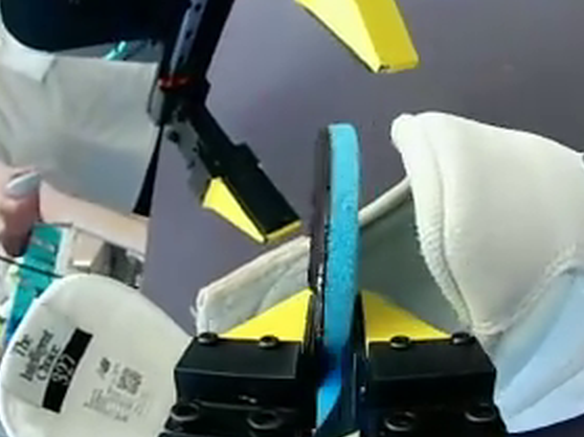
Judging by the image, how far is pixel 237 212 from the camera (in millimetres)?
180

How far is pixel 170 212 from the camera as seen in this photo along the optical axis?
1.878 feet

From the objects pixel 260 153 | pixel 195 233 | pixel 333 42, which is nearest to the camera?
pixel 333 42

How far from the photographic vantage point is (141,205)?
0.898 metres

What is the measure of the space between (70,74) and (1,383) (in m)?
0.787

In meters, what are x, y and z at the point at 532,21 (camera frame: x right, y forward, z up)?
(0.134, 0.201, 0.105)

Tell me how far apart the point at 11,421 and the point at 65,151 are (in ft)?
2.620

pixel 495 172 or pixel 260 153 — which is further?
pixel 260 153

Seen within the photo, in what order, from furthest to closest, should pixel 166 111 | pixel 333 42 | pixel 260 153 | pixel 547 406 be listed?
pixel 260 153, pixel 333 42, pixel 166 111, pixel 547 406

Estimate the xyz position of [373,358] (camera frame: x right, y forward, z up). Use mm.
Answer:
(15, 84, -28)

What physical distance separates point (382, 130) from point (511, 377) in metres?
0.212

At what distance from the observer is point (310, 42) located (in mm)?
410

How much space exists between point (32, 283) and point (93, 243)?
1.476 ft

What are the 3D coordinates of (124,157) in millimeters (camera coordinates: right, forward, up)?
(-336, 833, 109)

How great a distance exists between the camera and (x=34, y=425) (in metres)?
0.123

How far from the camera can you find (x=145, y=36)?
0.189 meters

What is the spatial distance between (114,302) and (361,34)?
0.122m

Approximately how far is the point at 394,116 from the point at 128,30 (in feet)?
0.570

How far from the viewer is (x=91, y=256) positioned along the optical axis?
2058 millimetres

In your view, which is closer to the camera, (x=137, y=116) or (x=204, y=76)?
(x=204, y=76)

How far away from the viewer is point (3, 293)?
169.1cm

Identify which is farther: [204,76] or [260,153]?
[260,153]

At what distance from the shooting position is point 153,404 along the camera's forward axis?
0.535ft
